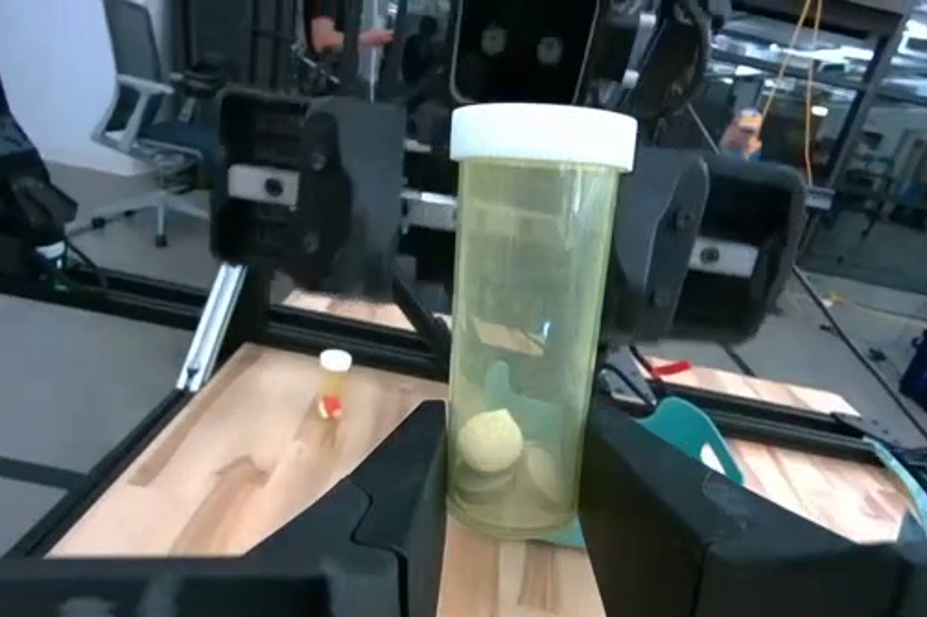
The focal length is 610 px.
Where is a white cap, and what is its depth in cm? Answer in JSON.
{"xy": [533, 131], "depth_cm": 7.7}
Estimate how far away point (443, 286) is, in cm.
20.9
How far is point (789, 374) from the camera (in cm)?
310.2
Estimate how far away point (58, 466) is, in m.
1.57
